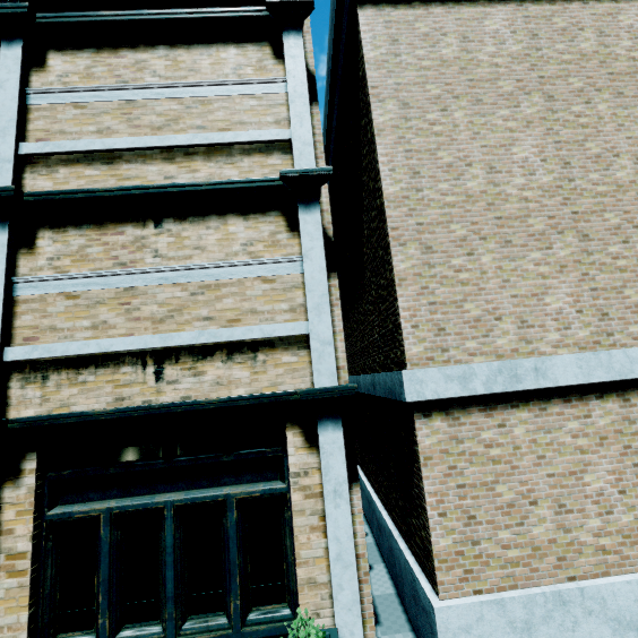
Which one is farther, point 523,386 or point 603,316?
point 603,316

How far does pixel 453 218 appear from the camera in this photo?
16.7 feet

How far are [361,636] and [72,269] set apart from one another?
554 centimetres

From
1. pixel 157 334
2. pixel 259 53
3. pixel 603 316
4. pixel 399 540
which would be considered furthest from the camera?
pixel 399 540

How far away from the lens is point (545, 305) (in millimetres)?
4917

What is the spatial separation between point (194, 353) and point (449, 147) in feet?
15.3

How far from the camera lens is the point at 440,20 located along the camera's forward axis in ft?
18.5

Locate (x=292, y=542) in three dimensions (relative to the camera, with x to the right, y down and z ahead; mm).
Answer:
(-317, 2661, 4425)

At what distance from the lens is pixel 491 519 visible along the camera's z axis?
14.6 feet

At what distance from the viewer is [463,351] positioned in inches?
188

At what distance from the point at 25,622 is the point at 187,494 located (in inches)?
79.2

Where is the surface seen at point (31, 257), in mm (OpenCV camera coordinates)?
(-3762, -816, 4765)

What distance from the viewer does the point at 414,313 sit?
4844 mm

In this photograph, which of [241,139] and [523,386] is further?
[241,139]

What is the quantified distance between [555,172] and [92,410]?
23.3 feet

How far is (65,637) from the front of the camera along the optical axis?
14.1 ft

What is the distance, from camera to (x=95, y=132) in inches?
200

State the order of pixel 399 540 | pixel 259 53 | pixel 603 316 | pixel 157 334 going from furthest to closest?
pixel 399 540
pixel 259 53
pixel 603 316
pixel 157 334

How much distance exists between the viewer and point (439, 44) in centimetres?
557

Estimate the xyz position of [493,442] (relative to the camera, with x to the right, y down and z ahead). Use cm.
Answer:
(221, 156, 460)

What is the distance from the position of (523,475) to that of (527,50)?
640cm

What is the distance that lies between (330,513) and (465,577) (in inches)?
70.5

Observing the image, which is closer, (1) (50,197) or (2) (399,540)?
(1) (50,197)
